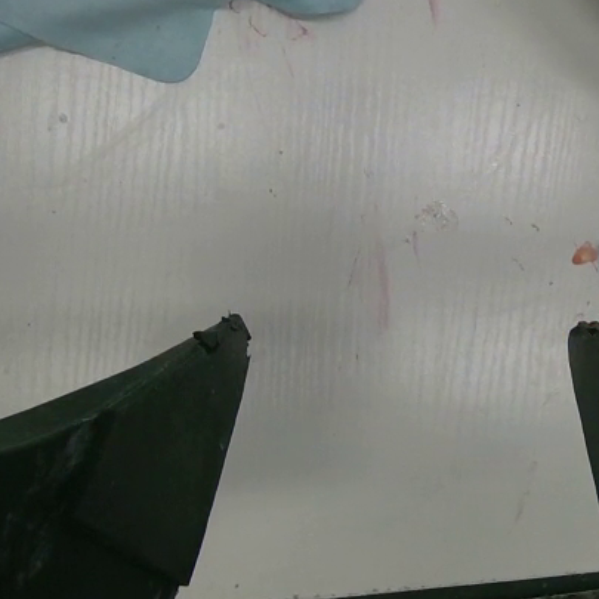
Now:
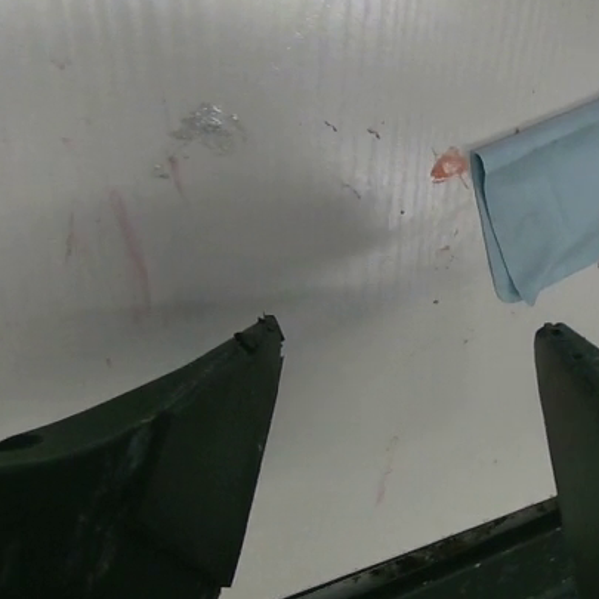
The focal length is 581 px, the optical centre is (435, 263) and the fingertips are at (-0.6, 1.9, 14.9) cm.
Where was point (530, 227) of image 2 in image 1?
out of view
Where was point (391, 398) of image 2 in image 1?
[534, 426]
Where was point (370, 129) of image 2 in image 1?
[533, 224]
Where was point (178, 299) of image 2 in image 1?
[403, 324]
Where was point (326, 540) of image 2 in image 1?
[473, 546]
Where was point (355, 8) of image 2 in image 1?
[529, 149]
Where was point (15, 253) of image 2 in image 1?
[324, 279]
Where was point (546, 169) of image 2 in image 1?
out of view
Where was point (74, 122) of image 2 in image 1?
[368, 206]
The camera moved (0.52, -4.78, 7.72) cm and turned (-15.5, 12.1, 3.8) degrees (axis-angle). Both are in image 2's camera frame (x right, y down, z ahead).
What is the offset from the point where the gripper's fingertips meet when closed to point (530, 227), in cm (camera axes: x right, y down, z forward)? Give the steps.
Same point in image 1: out of view, so can't triangulate
Depth ~ 20.9 cm
Right of the camera = (x - centre x) * depth / focal length = (530 - 435) * 20.9 / 581 = 3.4 cm
Down from the camera = (y - centre y) * depth / focal length = (227 - 263) * 20.9 / 581 = -1.3 cm
From the fingertips = (right, down, depth) - fingertips = (3.4, -1.3, 20.9) - (-0.6, 1.9, 14.9) = (4.0, -3.2, 6.0) cm
Between the fingers? no
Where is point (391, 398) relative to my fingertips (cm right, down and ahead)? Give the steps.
Same point in image 1: (534, 426)
Lens distortion: small
Corrected for the turn = (534, 426) rotated by (15.5, -12.1, -3.8) degrees = (413, 261)
Disparity in y = 261 - 398 = -137 px
Pixels from centre = 261 - 263 = -2 px
Depth = (focal length * move down - pixels from centre * move ahead) / disparity = (581 * (-4.78) - (-2) * 7.72) / (-137) = (-2777.18 - (-15.44)) / (-137) = -2761.74 / (-137) = 20.2 cm
Right of the camera = (x - centre x) * depth / focal length = (391 - 435) * 20.2 / 581 = -1.5 cm
Down from the camera = (y - centre y) * depth / focal length = (398 - 263) * 20.2 / 581 = 4.7 cm
From the fingertips = (right, down, depth) - fingertips = (-1.5, 4.7, 20.2) - (-0.6, 1.9, 14.9) = (-0.9, 2.8, 5.3) cm
Between the fingers? no
